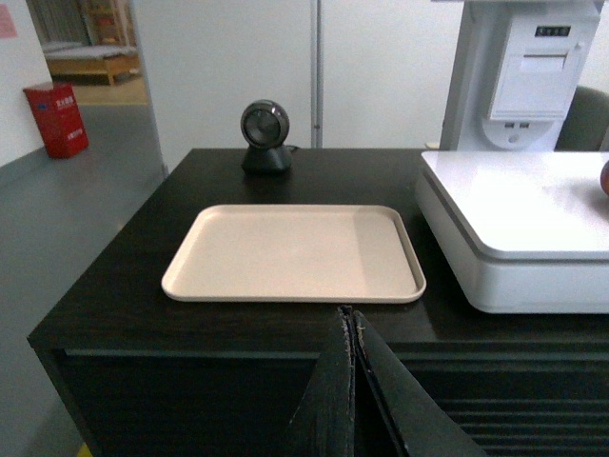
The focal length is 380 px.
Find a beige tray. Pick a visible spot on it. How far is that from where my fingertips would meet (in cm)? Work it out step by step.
Where the fingertips would meet: at (347, 323), depth ~ 10.0 cm
Beige tray: at (242, 252), depth ~ 52.0 cm
Ahead = object depth - fingertip depth = 52.0 - 10.0 = 42.0 cm
Right of the fingertips ~ -10.6 cm
Down from the fingertips ~ -0.1 cm
Straight-line distance = sqrt(ahead**2 + right**2 + down**2) = sqrt(42.0**2 + (-10.6)**2 + (-0.1)**2) = 43.3 cm
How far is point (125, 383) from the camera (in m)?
0.417
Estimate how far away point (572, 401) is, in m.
0.415
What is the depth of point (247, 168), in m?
0.757
